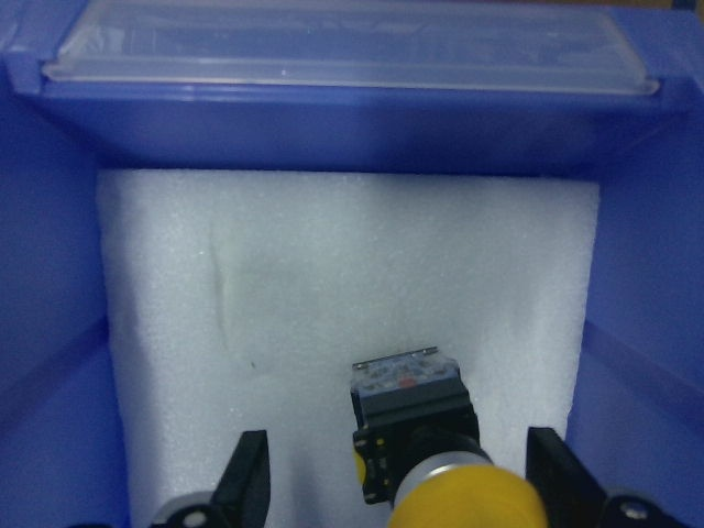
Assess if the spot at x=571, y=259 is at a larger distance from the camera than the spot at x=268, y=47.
yes

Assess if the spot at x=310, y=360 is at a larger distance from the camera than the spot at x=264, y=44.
yes

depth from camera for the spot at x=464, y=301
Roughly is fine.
0.18 m

